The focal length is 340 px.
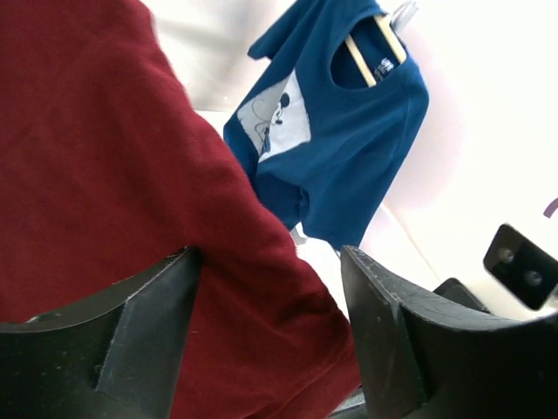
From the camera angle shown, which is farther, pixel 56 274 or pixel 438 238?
pixel 438 238

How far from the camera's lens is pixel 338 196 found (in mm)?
597

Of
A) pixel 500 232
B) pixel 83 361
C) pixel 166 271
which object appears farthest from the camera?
pixel 500 232

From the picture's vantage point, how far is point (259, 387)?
0.14 m

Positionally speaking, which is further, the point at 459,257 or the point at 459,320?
the point at 459,257

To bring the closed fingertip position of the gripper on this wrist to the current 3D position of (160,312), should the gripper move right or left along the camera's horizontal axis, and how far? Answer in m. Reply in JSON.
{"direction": "left", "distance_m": 0.030}

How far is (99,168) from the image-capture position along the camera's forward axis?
0.15m

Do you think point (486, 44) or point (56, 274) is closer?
point (56, 274)

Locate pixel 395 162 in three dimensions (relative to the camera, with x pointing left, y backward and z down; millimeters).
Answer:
(-180, -539, -82)

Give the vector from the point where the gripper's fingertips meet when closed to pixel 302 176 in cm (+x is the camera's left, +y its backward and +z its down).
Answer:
(-4.2, -44.7, -8.2)

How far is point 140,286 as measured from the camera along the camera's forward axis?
95mm

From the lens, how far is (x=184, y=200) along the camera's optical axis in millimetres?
124

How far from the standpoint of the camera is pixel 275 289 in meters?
0.12

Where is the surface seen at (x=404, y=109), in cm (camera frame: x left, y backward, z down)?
(-18.4, -50.5, -15.6)

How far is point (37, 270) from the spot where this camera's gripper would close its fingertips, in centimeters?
10.8

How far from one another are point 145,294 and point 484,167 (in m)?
0.69

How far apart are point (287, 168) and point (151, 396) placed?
1.792 feet

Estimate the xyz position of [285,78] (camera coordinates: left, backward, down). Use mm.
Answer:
(-8, -670, -268)

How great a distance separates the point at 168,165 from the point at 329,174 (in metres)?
0.48

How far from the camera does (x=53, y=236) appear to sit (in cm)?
15.4

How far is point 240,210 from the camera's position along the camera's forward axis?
12.0 cm

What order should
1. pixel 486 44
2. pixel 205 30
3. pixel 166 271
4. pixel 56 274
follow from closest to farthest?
pixel 166 271, pixel 56 274, pixel 486 44, pixel 205 30

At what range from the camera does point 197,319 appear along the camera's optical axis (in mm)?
136

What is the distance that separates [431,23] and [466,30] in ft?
0.22

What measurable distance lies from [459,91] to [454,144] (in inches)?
3.87

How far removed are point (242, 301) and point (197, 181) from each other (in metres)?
0.05

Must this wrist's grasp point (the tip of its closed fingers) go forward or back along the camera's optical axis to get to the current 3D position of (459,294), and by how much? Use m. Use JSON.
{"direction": "forward", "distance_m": 0.050}
